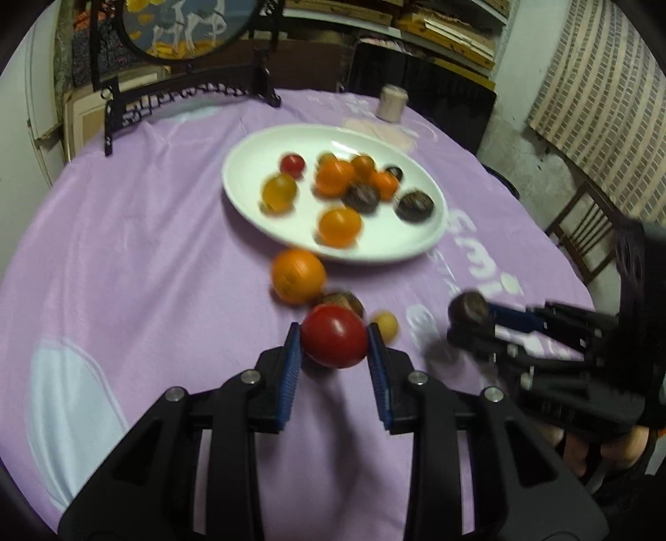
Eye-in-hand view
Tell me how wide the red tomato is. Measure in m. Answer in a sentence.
I'd say 0.028 m.
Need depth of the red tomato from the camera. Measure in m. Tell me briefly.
Around 0.101 m.
